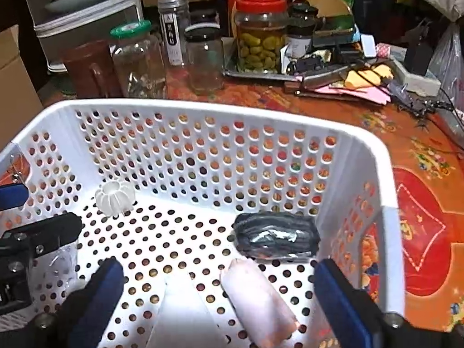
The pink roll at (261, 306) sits 191 mm from the camera.
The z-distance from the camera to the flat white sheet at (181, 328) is 204 mm.
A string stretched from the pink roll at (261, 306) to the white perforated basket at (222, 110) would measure 149 mm.
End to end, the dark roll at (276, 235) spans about 72 mm.
